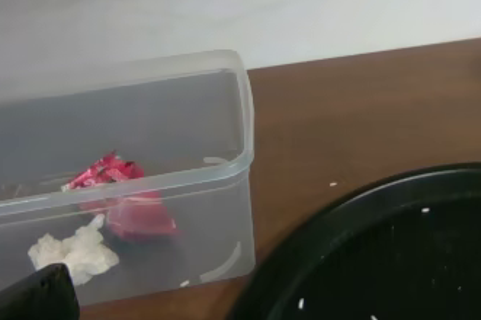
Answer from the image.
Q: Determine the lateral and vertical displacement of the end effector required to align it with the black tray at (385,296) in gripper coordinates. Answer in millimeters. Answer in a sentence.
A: To line the gripper up with the black tray at (385,296) in its own frame, it should move 49mm right and 155mm down.
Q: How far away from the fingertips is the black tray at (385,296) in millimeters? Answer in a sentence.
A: The gap from the gripper tips to the black tray is around 218mm.
